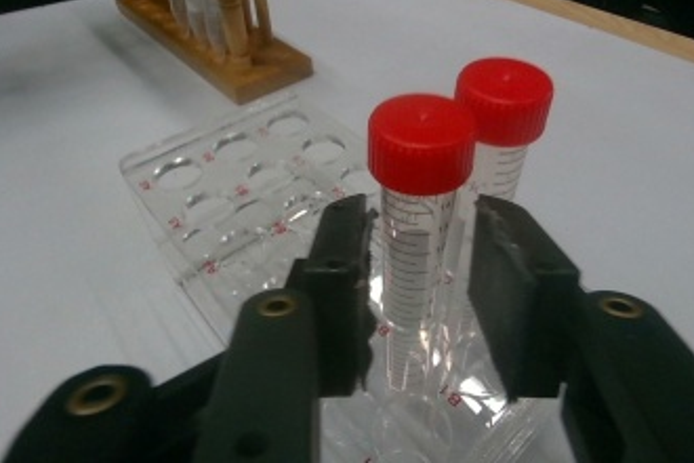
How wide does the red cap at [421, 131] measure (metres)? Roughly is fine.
~0.02 m
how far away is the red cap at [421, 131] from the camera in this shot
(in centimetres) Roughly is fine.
~8 cm
